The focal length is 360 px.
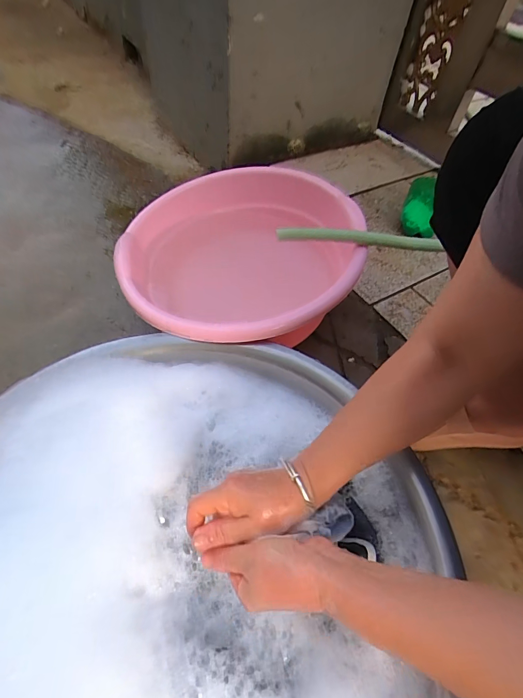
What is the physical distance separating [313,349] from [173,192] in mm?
405

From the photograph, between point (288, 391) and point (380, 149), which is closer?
point (288, 391)

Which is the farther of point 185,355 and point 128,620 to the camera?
point 185,355

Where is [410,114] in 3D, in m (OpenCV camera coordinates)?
(0.435, -0.688, 1.066)

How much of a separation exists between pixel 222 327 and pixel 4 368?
0.485 metres

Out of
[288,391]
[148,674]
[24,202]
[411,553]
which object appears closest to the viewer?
[148,674]

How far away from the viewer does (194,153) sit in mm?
1113

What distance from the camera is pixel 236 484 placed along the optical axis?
0.317 m

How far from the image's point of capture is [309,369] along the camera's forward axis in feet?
1.585

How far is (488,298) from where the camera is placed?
0.242 meters

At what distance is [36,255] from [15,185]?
1.396 ft

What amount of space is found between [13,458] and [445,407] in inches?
17.13

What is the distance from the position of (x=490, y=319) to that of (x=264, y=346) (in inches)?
11.37

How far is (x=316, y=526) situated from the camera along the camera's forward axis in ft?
1.079

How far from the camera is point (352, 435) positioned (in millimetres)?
332

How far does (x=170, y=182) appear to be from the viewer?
1151 millimetres

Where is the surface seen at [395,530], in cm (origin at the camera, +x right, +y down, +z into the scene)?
(13.8, 18.7, 37.5)

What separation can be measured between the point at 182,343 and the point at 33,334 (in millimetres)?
426

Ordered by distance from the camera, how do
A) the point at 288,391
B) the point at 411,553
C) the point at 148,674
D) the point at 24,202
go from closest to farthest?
the point at 148,674, the point at 411,553, the point at 288,391, the point at 24,202

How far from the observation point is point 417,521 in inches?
14.98

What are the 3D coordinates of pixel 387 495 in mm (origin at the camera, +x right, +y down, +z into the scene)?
(138, 160, 399)

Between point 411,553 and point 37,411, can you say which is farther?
point 37,411

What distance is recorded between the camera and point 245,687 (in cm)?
31.1
